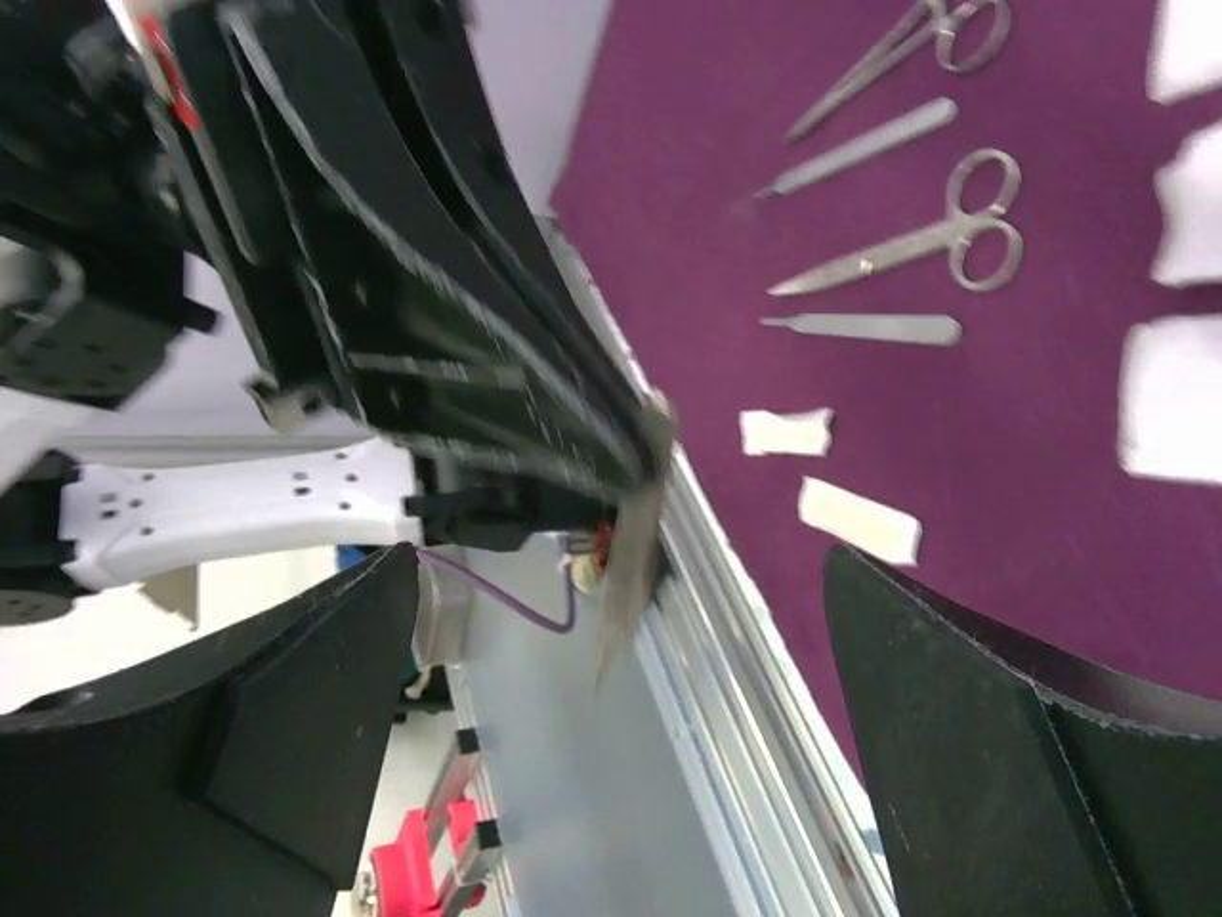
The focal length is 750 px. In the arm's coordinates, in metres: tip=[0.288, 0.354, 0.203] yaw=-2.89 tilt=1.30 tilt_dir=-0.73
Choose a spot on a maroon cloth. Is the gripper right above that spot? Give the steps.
Maroon cloth: at (986, 438)
Going straight down, the gripper lands at: (1149, 541)
Offset right in the image ≈ -0.057 m
Offset up in the image ≈ 0.037 m
Image right, in the arm's axes = (cos(yaw), sin(yaw)) = (cos(-2.89), sin(-2.89)) = (-0.969, -0.249)
Image up, in the arm's axes = (-sin(yaw), cos(yaw)) = (0.249, -0.969)
Move = offset right × image right + offset up × image up = -0.057 × (-0.969, -0.249) + 0.037 × (0.249, -0.969) = (0.064, -0.022) m
Target = tip + move = (0.288, 0.354) + (0.064, -0.022) = (0.352, 0.332) m
Length of the move = √(0.064² + (-0.022)²) = 0.068 m
Lined up (within 0.02 m)? 0.068 ≥ 0.02, so no
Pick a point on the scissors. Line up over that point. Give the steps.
Scissors: at (951, 234)
Going straight down, the gripper lands at: (1149, 541)
Offset right in the image ≈ -0.067 m
Offset up in the image ≈ 0.118 m
Image right, in the arm's axes = (cos(yaw), sin(yaw)) = (cos(-2.89), sin(-2.89)) = (-0.969, -0.249)
Image up, in the arm's axes = (-sin(yaw), cos(yaw)) = (0.249, -0.969)
Move = offset right × image right + offset up × image up = -0.067 × (-0.969, -0.249) + 0.118 × (0.249, -0.969) = (0.094, -0.098) m
Target = tip + move = (0.288, 0.354) + (0.094, -0.098) = (0.382, 0.256) m
Length of the move = √(0.094² + (-0.098)²) = 0.136 m
Lined up already (within 0.02 m)? 0.136 ≥ 0.02, so no
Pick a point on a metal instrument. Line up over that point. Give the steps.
Metal instrument: at (936, 113)
Going straight down, the gripper lands at: (1149, 541)
Offset right in the image ≈ -0.070 m
Offset up in the image ≈ 0.169 m
Image right, in the arm's axes = (cos(yaw), sin(yaw)) = (cos(-2.89), sin(-2.89)) = (-0.969, -0.249)
Image up, in the arm's axes = (-sin(yaw), cos(yaw)) = (0.249, -0.969)
Move = offset right × image right + offset up × image up = -0.070 × (-0.969, -0.249) + 0.169 × (0.249, -0.969) = (0.110, -0.146) m
Target = tip + move = (0.288, 0.354) + (0.110, -0.146) = (0.398, 0.208) m
Length of the move = √(0.110² + (-0.146)²) = 0.183 m
Lined up already (within 0.02 m)? 0.183 ≥ 0.02, so no
